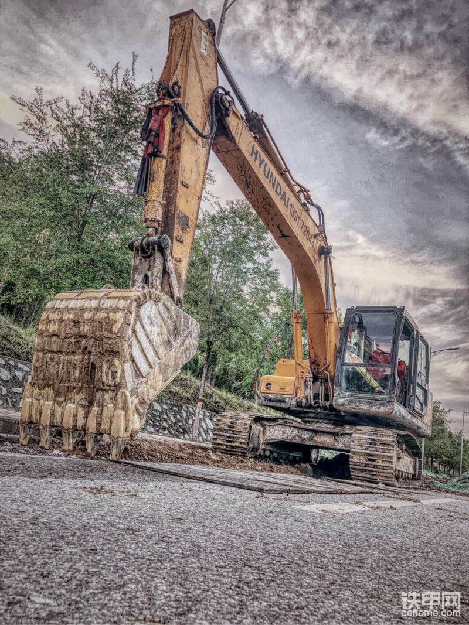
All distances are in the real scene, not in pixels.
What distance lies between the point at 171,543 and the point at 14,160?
50.2ft

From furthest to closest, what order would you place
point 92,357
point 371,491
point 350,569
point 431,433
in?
point 431,433 → point 371,491 → point 92,357 → point 350,569

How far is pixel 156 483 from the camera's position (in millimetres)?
3133

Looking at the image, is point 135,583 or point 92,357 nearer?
point 135,583

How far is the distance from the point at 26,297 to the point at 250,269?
678 centimetres

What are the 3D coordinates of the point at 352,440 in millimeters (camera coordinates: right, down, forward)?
(2072, 2241, 7930)

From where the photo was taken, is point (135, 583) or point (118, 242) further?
point (118, 242)

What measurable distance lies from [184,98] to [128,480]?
4.10 metres

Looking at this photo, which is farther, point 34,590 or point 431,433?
point 431,433

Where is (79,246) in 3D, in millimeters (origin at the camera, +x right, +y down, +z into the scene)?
(-3665, -1566, 10688)

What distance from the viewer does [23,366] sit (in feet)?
34.9

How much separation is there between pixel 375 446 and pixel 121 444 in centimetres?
565

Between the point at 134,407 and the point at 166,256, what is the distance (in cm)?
160

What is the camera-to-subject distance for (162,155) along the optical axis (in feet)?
15.2

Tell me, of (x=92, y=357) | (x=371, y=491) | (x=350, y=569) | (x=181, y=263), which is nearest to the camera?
(x=350, y=569)

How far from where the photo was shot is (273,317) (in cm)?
1717

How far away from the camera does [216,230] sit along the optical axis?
14.7 m

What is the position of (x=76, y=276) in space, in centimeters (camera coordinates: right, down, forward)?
(-366, -83, 1047)

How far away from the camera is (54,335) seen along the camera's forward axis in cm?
361

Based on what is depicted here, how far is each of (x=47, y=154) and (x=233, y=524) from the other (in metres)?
12.0

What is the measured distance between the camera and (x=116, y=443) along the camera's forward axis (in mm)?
3146

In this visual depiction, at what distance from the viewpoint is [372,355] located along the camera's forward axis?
8500 mm

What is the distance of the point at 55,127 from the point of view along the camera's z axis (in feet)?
39.2
